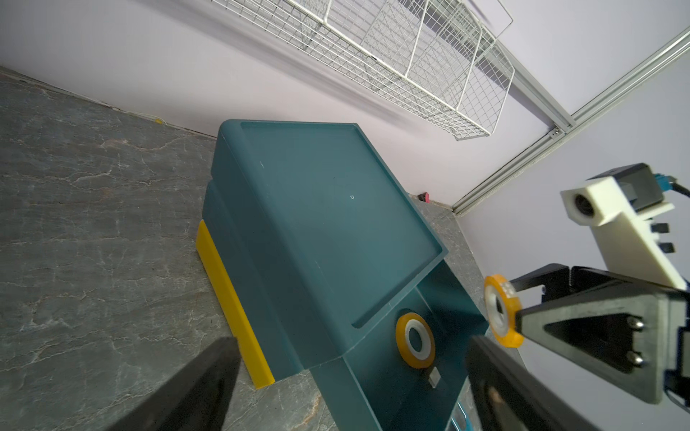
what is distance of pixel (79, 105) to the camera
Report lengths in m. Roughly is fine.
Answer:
Roughly 0.38 m.
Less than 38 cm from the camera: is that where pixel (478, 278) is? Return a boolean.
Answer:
false
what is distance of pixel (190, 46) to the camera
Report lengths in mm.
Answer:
379 mm, roughly.
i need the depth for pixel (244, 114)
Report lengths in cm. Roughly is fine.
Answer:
Roughly 48 cm from the viewpoint.
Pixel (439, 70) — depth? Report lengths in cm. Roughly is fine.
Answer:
Roughly 48 cm.
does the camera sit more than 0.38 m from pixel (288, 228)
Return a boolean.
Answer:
false
